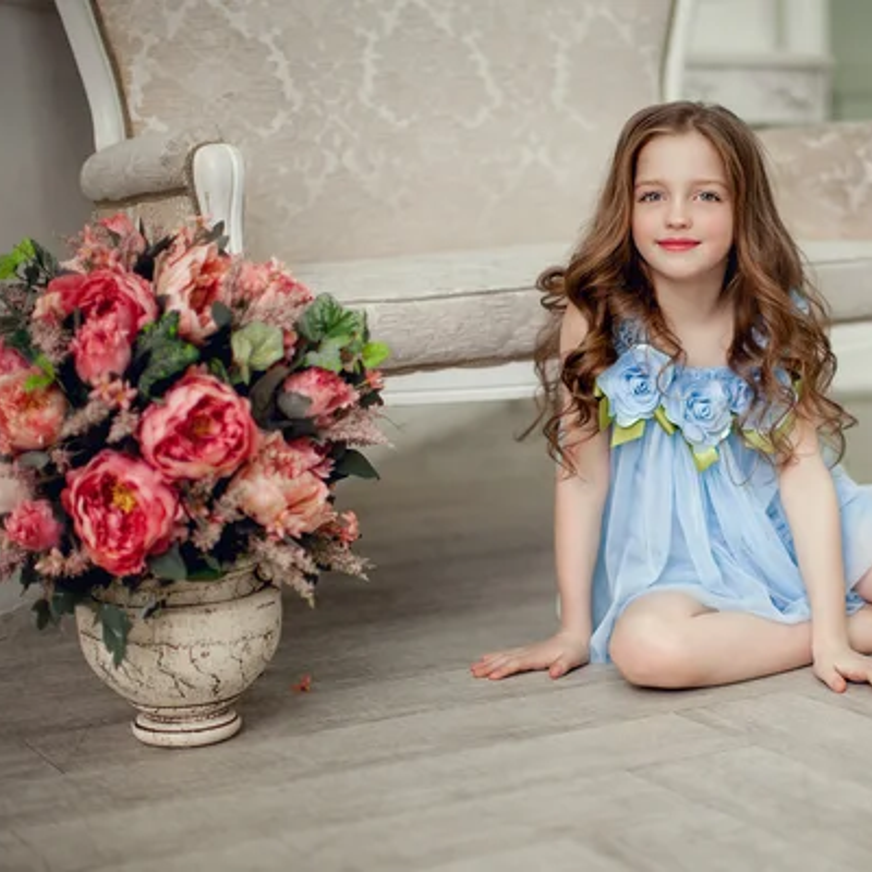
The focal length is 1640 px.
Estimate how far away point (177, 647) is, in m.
1.690
